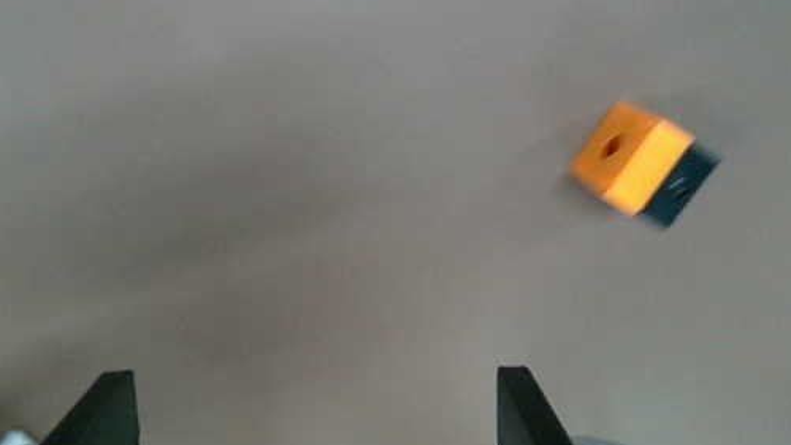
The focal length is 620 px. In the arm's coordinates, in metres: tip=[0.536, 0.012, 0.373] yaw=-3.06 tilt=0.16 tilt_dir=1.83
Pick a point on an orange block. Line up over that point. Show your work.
Orange block: pixel (633, 151)
Going straight down, the gripper lands at: (327, 105)
Offset right in the image ≈ 0.241 m
Offset up in the image ≈ -0.029 m
Image right, in the arm's axes = (cos(yaw), sin(yaw)) = (cos(-3.06), sin(-3.06)) = (-0.997, -0.082)
Image up, in the arm's axes = (-sin(yaw), cos(yaw)) = (0.082, -0.997)
Move = offset right * image right + offset up * image up = 0.241 * (-0.997, -0.082) + (-0.029) * (0.082, -0.997) = (-0.243, 0.009) m
Target = tip + move = (0.536, 0.012) + (-0.243, 0.009) = (0.293, 0.021) m
Length of the move = sqrt((-0.243)^2 + 0.009^2) = 0.243 m
Lined up already (within 0.02 m)? 0.243 >= 0.02, so no
